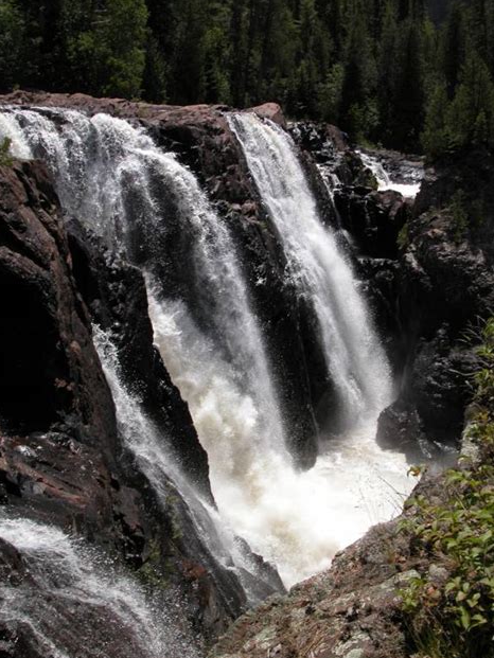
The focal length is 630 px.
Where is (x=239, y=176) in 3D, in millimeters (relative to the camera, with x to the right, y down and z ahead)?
(-201, -3858, 15916)

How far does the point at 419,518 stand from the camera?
12.7ft

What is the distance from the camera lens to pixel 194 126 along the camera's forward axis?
15.9m

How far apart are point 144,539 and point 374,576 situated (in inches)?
138

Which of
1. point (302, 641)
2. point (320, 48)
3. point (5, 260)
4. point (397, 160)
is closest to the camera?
point (302, 641)

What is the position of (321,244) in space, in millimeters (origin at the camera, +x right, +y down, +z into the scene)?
(2157, -2448, 18178)

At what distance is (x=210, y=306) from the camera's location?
45.5ft

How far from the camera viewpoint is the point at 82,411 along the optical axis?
23.7 ft

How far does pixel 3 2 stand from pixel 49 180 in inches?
880

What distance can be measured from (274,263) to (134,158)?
4.05m

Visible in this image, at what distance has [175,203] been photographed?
46.4 ft

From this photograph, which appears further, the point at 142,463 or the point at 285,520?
the point at 285,520

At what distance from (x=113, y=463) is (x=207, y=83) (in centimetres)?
3255

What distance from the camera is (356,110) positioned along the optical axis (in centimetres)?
3800

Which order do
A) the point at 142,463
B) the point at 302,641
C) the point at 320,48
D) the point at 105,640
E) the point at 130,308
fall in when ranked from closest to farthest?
the point at 302,641, the point at 105,640, the point at 142,463, the point at 130,308, the point at 320,48

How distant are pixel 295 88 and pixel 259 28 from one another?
5954mm

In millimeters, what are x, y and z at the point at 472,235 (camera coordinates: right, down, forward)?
(5564, -2304, 15553)

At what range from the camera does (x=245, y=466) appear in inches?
502

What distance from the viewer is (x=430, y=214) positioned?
16555 mm

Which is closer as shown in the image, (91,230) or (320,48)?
(91,230)

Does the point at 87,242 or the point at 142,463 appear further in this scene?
the point at 87,242

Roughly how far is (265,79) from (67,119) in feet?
104

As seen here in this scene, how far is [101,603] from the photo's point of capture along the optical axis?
15.1 ft
